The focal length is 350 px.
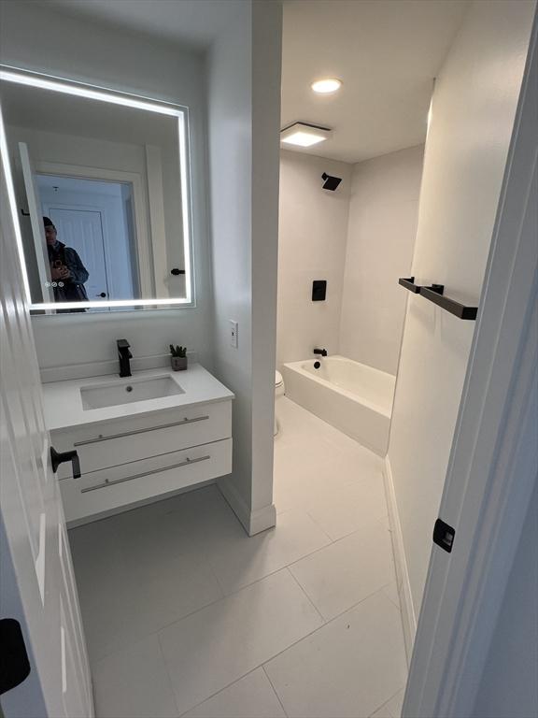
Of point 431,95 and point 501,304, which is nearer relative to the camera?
point 501,304

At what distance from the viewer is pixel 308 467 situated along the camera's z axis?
2.41m

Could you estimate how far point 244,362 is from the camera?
5.44 feet

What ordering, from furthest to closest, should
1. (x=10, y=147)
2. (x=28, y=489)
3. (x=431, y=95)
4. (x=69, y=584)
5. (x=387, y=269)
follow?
(x=387, y=269), (x=431, y=95), (x=10, y=147), (x=69, y=584), (x=28, y=489)

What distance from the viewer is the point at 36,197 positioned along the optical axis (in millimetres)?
1506

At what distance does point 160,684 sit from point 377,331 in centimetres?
294

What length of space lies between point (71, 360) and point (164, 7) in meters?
1.53

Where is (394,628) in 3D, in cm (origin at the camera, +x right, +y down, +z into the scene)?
(50, 107, 138)

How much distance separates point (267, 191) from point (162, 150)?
72 centimetres

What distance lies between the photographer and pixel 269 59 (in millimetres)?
1292

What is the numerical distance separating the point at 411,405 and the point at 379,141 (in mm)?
2210

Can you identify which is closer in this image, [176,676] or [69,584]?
[69,584]

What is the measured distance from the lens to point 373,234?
329cm

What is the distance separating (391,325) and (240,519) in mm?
2190

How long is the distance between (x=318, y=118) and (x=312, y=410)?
228 centimetres

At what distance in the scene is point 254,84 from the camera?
1.29m

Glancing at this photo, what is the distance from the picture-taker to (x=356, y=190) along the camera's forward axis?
11.2 feet

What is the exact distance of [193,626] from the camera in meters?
1.37

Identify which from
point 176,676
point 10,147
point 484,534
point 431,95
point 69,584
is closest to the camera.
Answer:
point 484,534

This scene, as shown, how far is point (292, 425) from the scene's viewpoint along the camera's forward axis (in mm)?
2990

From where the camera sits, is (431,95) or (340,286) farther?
(340,286)

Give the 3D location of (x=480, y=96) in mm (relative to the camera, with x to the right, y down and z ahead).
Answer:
(674, -834, 1105)

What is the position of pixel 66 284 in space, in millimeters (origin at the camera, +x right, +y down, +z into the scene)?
(-957, -351, 1643)
